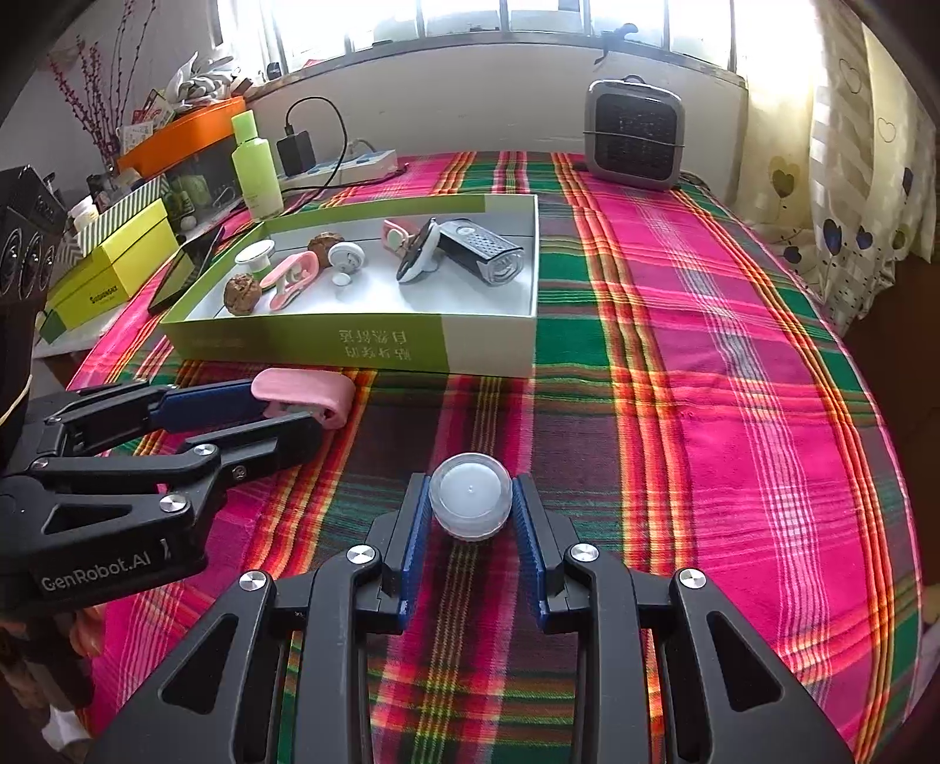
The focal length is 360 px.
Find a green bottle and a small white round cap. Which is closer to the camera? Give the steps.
Green bottle: at (256, 168), depth ≈ 32.1 cm
Small white round cap: at (470, 503), depth ≈ 11.1 cm
Comparison: 11.1 < 32.1
Answer: small white round cap
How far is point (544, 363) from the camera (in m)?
0.17
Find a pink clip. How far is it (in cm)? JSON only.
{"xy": [306, 391], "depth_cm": 14.6}
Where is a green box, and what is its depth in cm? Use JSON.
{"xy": [294, 347], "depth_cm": 17.1}
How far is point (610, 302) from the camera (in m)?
0.19
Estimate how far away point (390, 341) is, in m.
0.16
